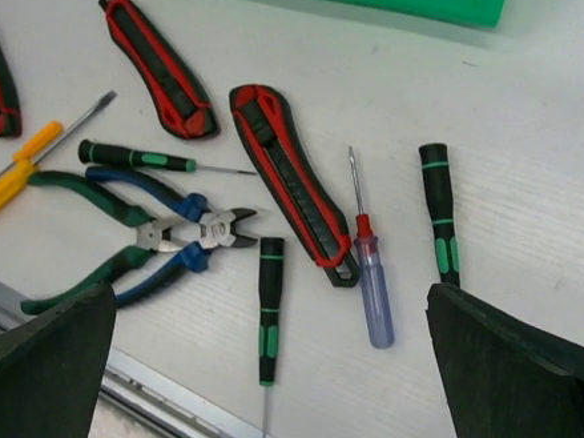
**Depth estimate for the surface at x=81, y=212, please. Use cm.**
40.7 centimetres

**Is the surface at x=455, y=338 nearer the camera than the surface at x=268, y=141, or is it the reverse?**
the surface at x=455, y=338

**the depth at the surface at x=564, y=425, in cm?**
8.1 centimetres

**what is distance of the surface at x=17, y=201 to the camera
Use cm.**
42.8 centimetres

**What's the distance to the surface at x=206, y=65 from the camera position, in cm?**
39.1 centimetres

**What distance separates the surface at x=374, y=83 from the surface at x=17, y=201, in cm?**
30.4 centimetres

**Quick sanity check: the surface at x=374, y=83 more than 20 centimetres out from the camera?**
yep

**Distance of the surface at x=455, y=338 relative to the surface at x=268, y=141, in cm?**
24.3 centimetres

